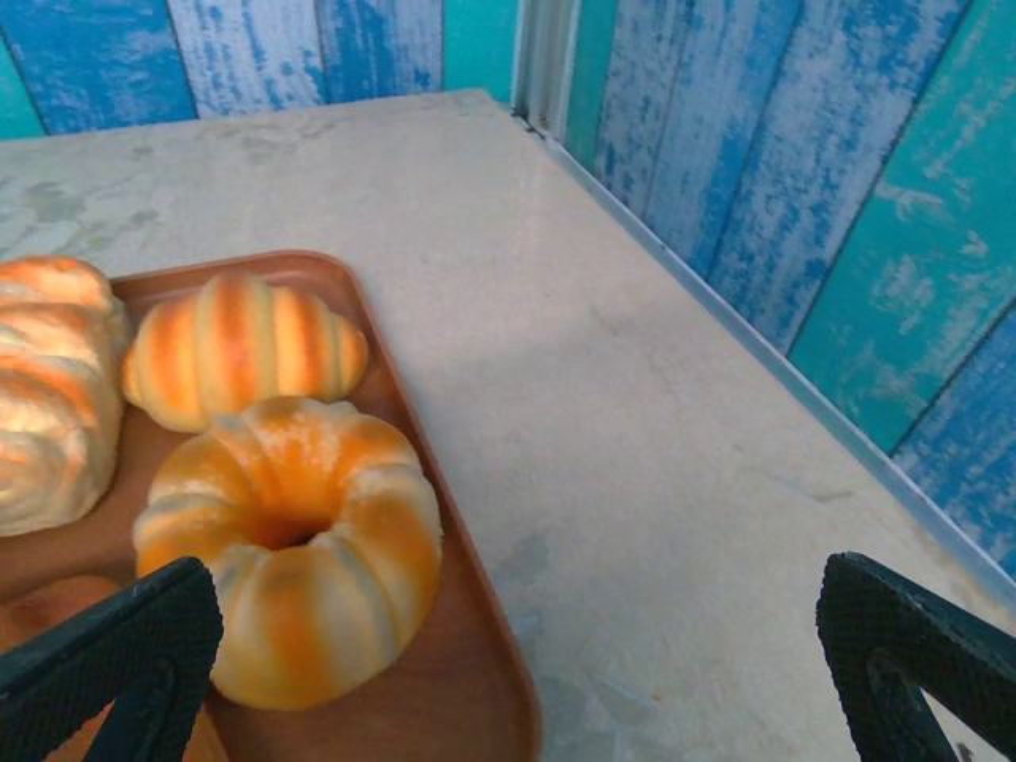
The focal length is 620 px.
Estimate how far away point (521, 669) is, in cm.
18.3
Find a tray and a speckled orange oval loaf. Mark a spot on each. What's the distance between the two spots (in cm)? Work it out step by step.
Tray: pixel (456, 699), depth: about 18.5 cm
Speckled orange oval loaf: pixel (242, 342), depth: about 22.0 cm
Gap across the image: about 13.4 cm
Depth gap = 22.0 - 18.5 = 3.5 cm
Distance = sqrt(gap across the image^2 + depth gap^2) = sqrt(13.4^2 + 3.5^2) = 13.8 cm
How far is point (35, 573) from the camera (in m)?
0.199
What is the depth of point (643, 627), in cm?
20.9
